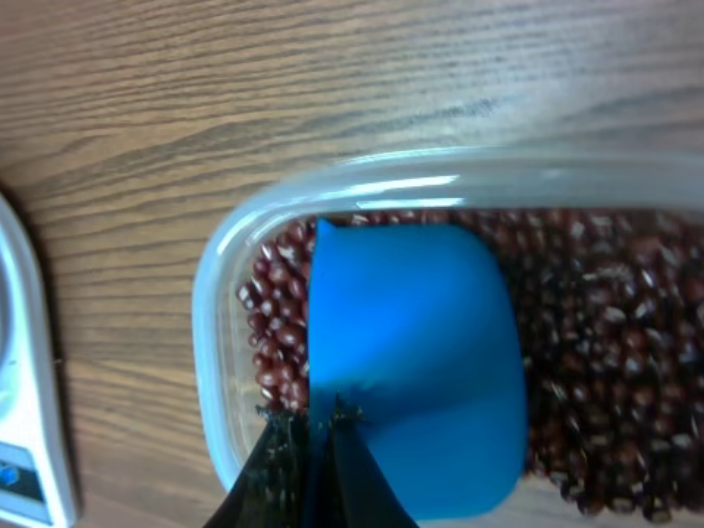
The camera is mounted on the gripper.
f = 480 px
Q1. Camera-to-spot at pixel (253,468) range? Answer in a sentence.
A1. The spot at pixel (253,468) has a depth from the camera of 0.067m.

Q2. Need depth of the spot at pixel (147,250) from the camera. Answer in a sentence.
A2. The spot at pixel (147,250) appears at a camera distance of 0.231m.

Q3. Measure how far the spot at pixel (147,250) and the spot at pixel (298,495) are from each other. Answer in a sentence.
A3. The straight-line distance between the spot at pixel (147,250) and the spot at pixel (298,495) is 0.197m.

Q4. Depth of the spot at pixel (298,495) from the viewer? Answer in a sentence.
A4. The image puts the spot at pixel (298,495) at a depth of 0.063m.

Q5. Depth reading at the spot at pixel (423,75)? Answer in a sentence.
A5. The z-distance from the camera to the spot at pixel (423,75) is 0.179m.

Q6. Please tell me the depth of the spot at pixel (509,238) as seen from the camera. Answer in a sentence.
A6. The depth of the spot at pixel (509,238) is 0.138m.

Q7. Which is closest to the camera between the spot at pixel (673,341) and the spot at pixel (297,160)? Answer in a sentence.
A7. Looking at the spot at pixel (673,341) and the spot at pixel (297,160), what sits nearer the lens is the spot at pixel (673,341).

